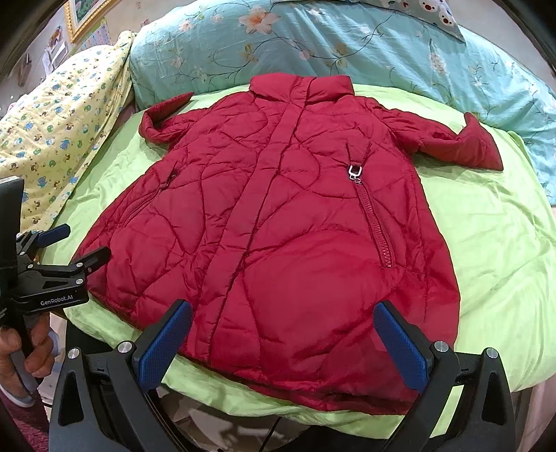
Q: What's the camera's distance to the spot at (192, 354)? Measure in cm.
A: 18.3 cm.
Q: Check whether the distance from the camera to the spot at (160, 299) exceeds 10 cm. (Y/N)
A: Y.
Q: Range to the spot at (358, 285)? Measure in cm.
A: 16.0 cm.
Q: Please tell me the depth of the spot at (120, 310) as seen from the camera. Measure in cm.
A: 21.1 cm.
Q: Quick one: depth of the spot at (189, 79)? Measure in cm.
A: 57.8 cm.
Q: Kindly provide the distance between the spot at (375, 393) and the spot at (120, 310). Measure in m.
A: 0.295 m.
